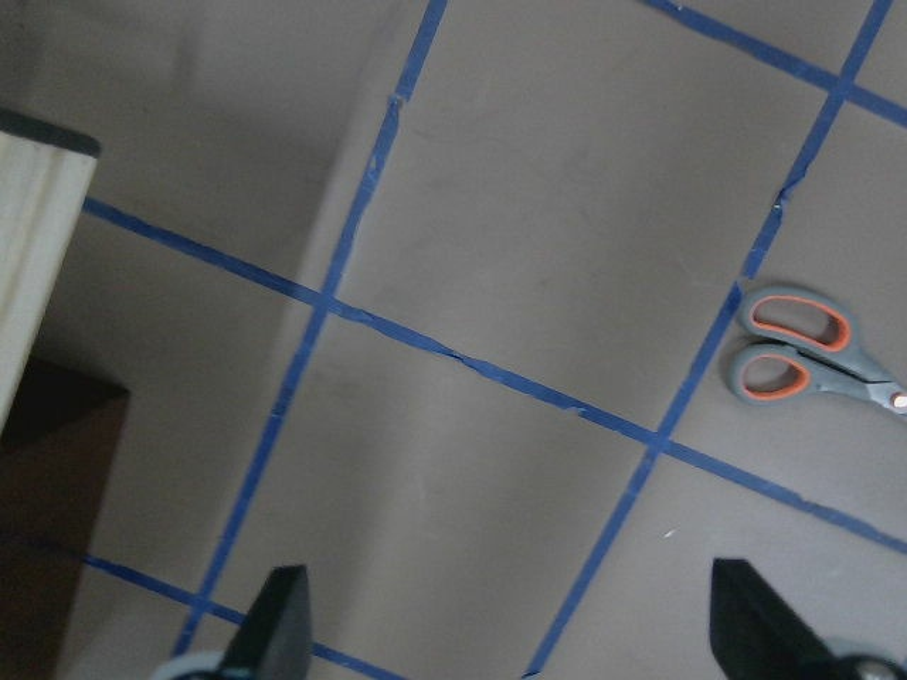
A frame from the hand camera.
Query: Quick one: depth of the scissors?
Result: 16.6 inches
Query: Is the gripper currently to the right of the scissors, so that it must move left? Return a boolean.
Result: false
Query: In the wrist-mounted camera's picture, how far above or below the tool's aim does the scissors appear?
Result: 0.6 inches up
